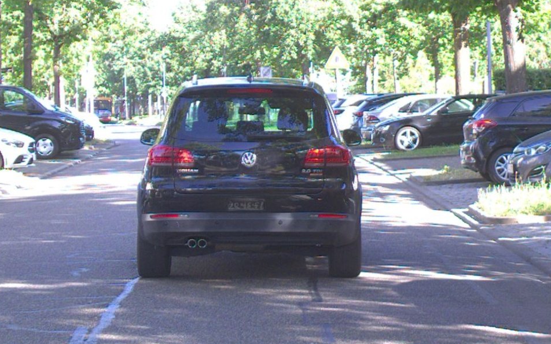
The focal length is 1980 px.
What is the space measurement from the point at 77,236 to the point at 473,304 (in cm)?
828

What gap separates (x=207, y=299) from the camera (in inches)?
584

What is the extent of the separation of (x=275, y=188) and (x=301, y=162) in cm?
29

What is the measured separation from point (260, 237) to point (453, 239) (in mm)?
6182

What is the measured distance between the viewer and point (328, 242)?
15337 millimetres

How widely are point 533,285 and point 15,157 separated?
2604 centimetres

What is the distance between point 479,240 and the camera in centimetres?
2121

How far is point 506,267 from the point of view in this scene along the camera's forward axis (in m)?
17.8

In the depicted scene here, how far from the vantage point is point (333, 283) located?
52.7 ft

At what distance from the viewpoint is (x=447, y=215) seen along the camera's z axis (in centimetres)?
2577

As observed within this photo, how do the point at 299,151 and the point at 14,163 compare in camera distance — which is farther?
the point at 14,163

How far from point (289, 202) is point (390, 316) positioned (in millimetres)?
1746

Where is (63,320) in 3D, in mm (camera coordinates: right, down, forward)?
(-1450, 1008, 13641)

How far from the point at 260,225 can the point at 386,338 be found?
2855 mm

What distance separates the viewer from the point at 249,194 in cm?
1517

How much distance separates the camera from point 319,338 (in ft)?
40.8

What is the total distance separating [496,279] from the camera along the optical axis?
54.2 ft

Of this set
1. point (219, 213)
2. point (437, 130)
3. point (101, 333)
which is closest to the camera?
point (101, 333)

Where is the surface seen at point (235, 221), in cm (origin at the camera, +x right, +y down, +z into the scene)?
(-30, 38, 1526)

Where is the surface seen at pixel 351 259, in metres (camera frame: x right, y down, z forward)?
(0.60, 0.69, 15.75)

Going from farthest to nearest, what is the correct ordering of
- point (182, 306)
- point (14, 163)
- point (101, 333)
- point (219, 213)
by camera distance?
1. point (14, 163)
2. point (219, 213)
3. point (182, 306)
4. point (101, 333)

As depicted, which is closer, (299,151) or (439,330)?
(439,330)
